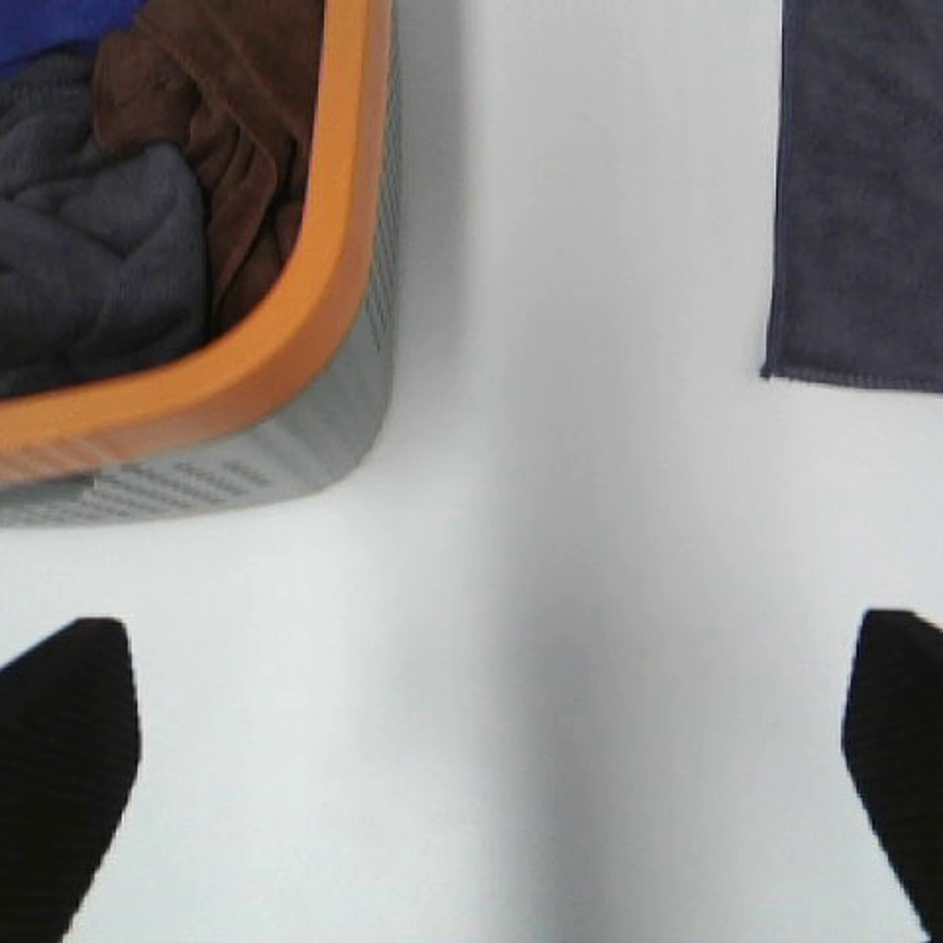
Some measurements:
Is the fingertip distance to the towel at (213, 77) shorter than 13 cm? no
